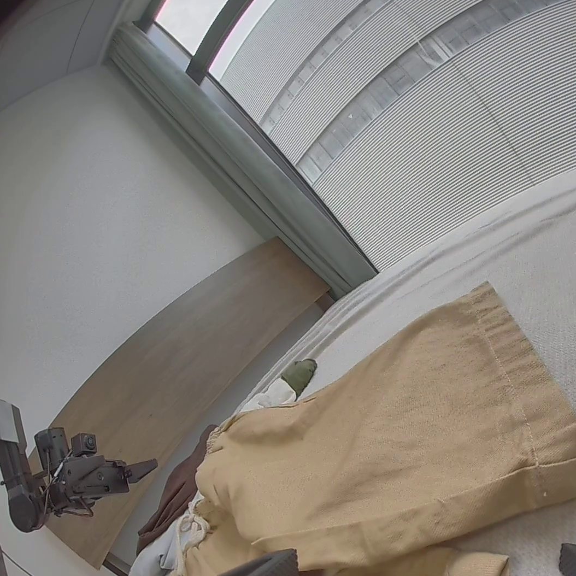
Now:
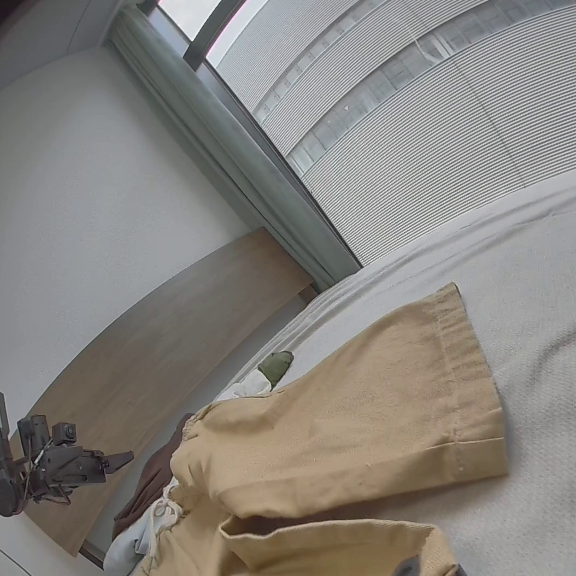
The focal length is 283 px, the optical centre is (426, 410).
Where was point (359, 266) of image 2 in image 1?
[376, 271]
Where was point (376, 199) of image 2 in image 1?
[389, 203]
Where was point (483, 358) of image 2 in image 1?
[540, 361]
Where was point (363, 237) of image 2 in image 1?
[378, 243]
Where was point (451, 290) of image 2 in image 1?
[487, 289]
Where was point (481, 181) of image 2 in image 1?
[494, 179]
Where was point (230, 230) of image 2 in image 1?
[244, 241]
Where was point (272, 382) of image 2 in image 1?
[297, 391]
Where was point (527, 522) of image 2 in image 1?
out of view
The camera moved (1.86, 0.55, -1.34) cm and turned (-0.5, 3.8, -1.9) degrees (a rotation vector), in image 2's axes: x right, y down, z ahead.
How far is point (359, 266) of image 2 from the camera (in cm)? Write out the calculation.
In image 1: (376, 271)
Lens distortion: too large to triangulate
Depth by eye ≈ 127.4 cm
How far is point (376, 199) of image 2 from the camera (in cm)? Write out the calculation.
In image 1: (389, 203)
Lens distortion: too large to triangulate
Depth by eye ≈ 103.6 cm
